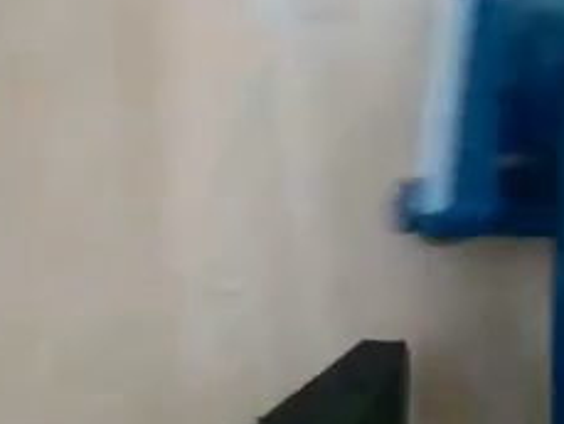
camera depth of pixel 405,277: 4.1in.
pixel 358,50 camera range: 4.2in.
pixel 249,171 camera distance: 4.3in.
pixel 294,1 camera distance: 4.3in.
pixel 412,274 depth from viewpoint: 4.0in.
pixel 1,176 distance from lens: 4.7in.
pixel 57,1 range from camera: 4.7in.
